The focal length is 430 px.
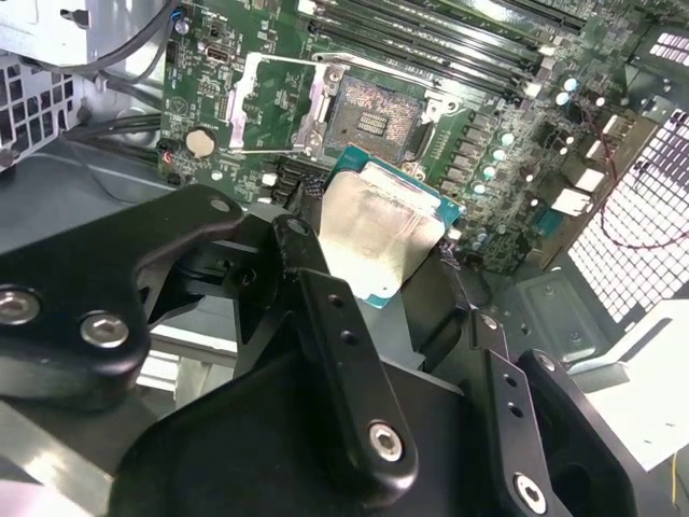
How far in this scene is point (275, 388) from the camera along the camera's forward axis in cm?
7.1

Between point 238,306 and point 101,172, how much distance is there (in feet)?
0.866

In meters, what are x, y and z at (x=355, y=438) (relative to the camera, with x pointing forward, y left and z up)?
(0.059, -0.002, -0.025)

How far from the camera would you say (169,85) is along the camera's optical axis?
287 mm

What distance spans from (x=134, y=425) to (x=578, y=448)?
0.089 m

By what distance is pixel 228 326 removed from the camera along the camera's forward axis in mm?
226

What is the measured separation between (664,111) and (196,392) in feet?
1.383

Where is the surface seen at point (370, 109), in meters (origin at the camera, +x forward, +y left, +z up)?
(0.288, -0.019, 0.099)

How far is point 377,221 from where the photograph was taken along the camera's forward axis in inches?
5.59

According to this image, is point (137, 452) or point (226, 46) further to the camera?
point (226, 46)

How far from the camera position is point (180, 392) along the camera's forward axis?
421 millimetres

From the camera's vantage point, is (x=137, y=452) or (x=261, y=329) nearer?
(x=137, y=452)

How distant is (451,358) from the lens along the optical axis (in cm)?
11.1

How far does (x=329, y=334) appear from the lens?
76 mm

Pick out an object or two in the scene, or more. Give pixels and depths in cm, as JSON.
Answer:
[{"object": "cpu cover", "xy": [270, 102], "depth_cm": 29.1}]

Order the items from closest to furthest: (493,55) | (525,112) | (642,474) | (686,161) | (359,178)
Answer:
(642,474) → (359,178) → (686,161) → (493,55) → (525,112)

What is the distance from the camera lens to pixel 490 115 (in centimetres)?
29.2

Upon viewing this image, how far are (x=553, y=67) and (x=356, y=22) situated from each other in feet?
0.426
